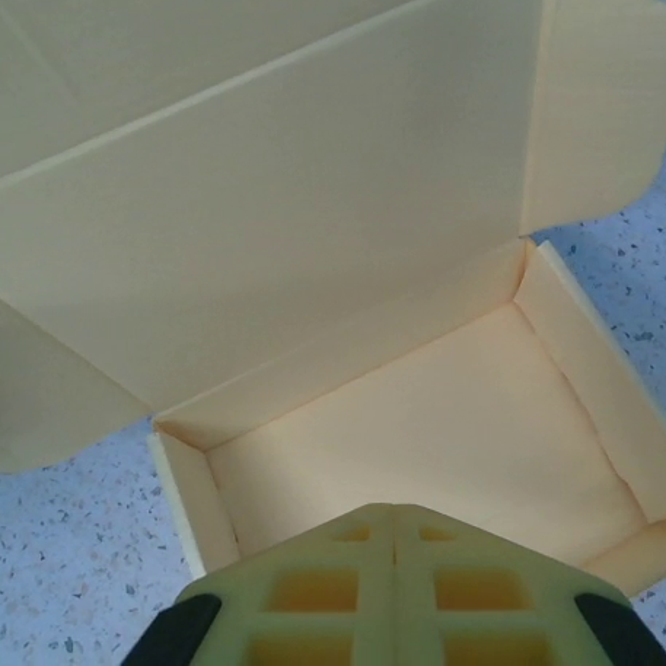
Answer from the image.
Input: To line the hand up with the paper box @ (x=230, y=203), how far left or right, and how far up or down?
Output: 3.7 cm to the left and 3.9 cm up.
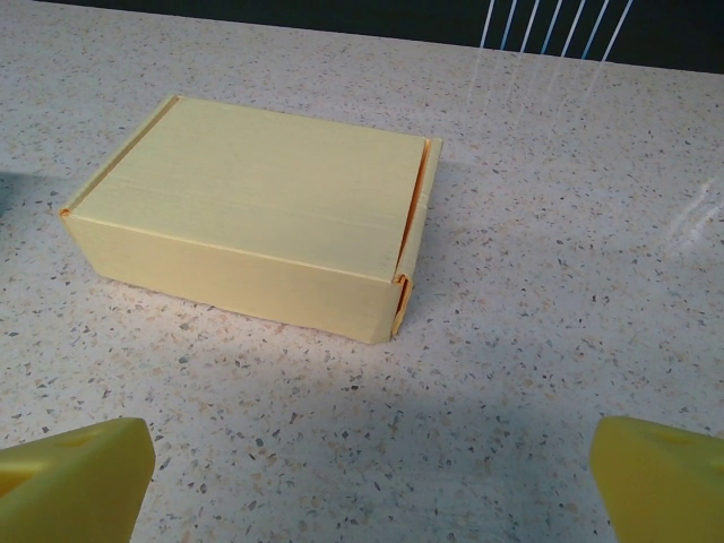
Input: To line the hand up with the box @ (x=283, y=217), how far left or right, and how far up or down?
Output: 3.6 cm to the left and 1.1 cm up.
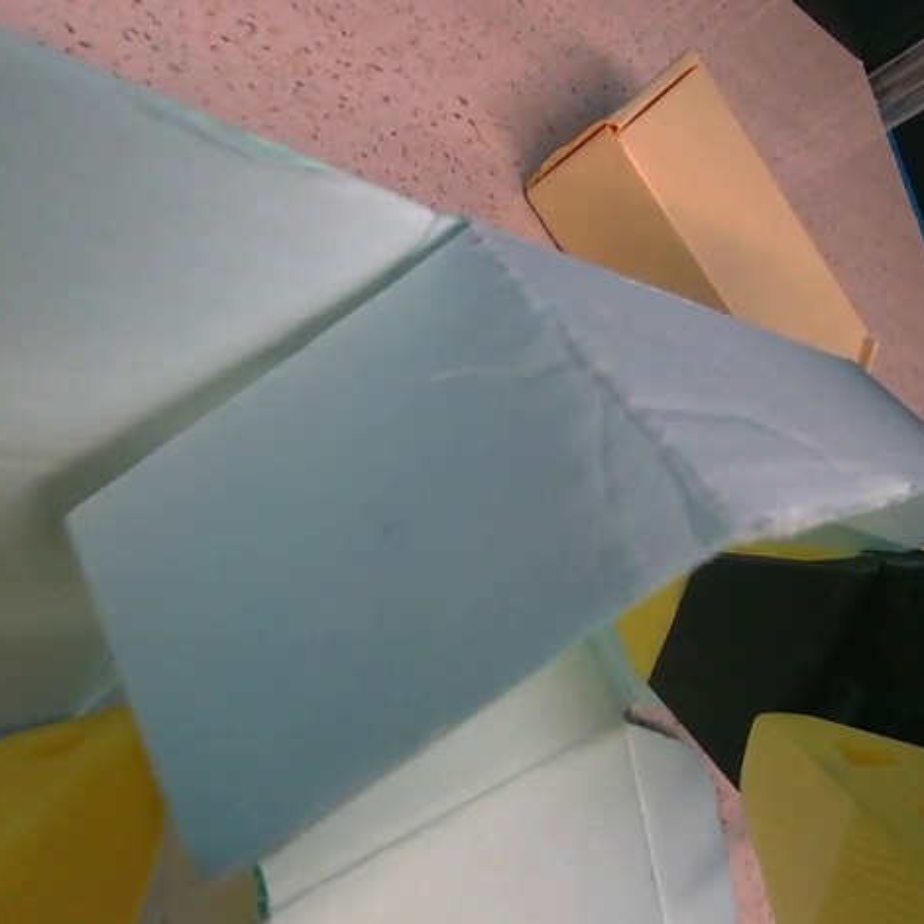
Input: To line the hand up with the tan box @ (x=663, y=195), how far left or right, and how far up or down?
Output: 6.9 cm to the right and 3.8 cm up.
